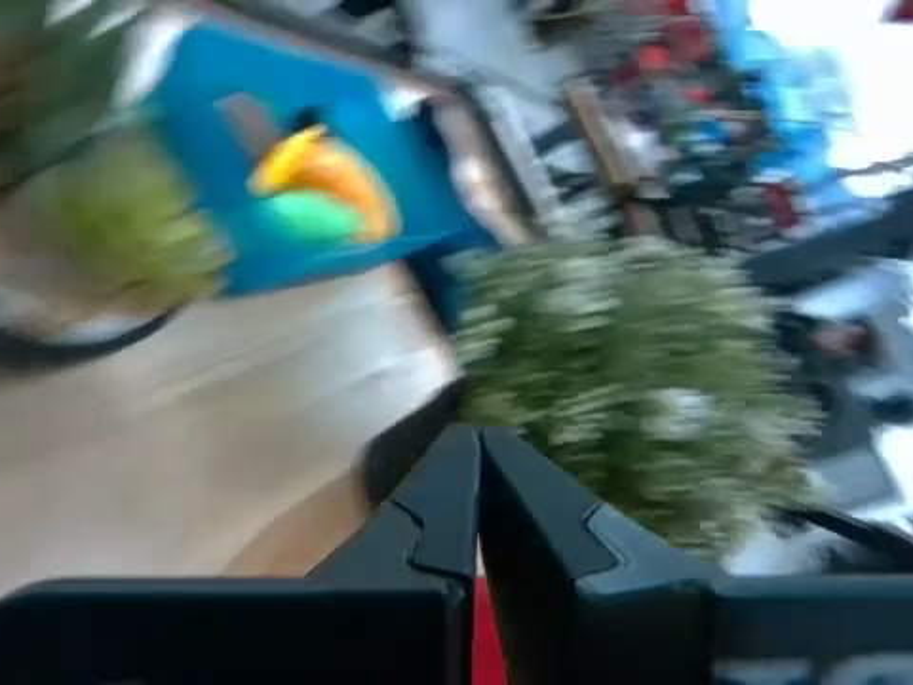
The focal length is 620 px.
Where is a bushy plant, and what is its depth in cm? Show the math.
Location: (622, 360)
Opposite edges: (466, 259), (797, 460)
Span in pixels = √((797 - 466)² + (460 - 259)²) = 387 px
Physical span ≈ 16.5 cm
Distance = focal length · physical span / span in pixels = 620 · 16.5 / 387 = 26.4 cm
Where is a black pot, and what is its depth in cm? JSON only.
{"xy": [10, 349], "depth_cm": 19.0}
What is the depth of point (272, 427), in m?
0.31
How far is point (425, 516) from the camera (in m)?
0.07
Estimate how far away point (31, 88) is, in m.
0.16
